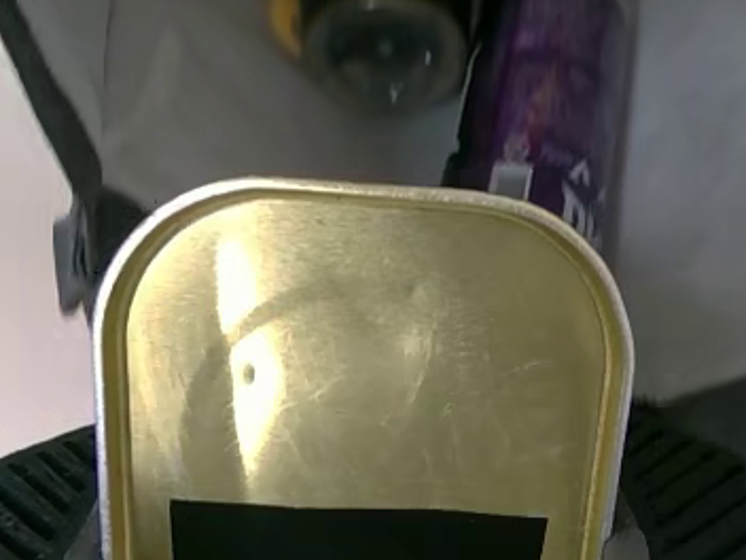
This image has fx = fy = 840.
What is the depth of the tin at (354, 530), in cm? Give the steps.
Real size ≈ 5.5 cm
Edges: (104, 530), (607, 530)
Size in the image = 607 − 104 = 503 px
Distance = focal length × real size / size in the image = 840 × 5.5 / 503 = 9.2 cm
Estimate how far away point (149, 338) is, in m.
0.088
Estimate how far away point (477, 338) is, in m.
0.090
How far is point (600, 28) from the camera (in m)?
0.284
